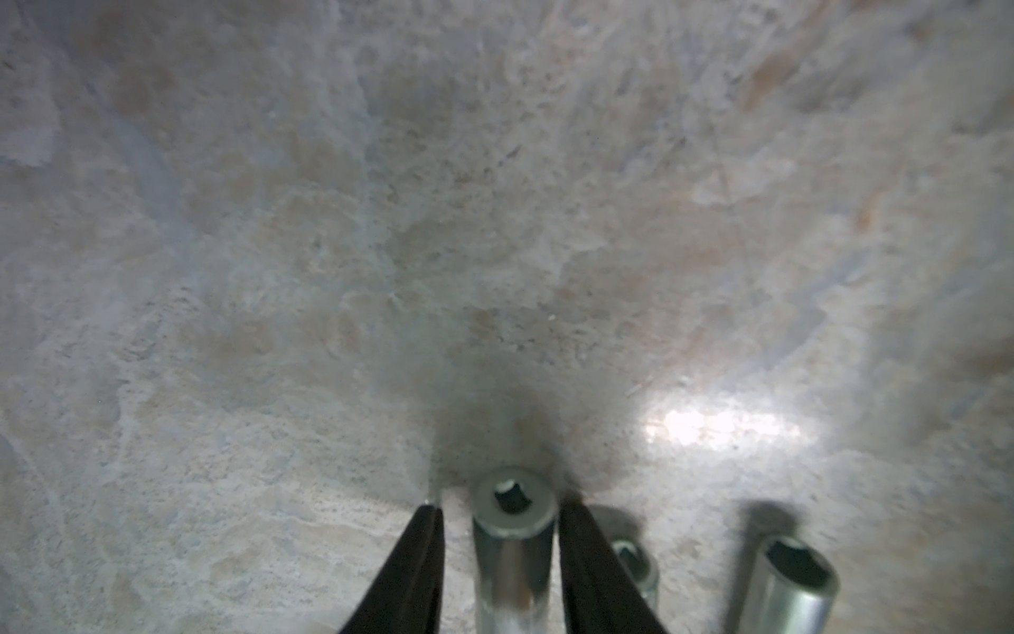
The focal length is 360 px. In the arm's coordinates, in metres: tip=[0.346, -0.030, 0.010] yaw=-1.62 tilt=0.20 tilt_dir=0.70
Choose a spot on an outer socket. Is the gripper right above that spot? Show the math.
Outer socket: pixel (515, 507)
Spot straight below the gripper: (501, 523)
Error right in the image ≈ 0.004 m
Error up in the image ≈ 0.013 m
Image right, in the arm's axes = (cos(yaw), sin(yaw)) = (cos(-1.62), sin(-1.62)) = (-0.049, -0.999)
Image up, in the arm's axes = (-sin(yaw), cos(yaw)) = (0.999, -0.049)
Move = error right × image right + error up × image up = 0.004 × (-0.049, -0.999) + 0.013 × (0.999, -0.049) = (0.013, -0.005) m
Target = tip + move = (0.346, -0.030) + (0.013, -0.005) = (0.359, -0.035) m
Distance to move = √(0.013² + (-0.005)²) = 0.014 m
Lined up (within 0.02 m)? 0.014 < 0.02, so yes
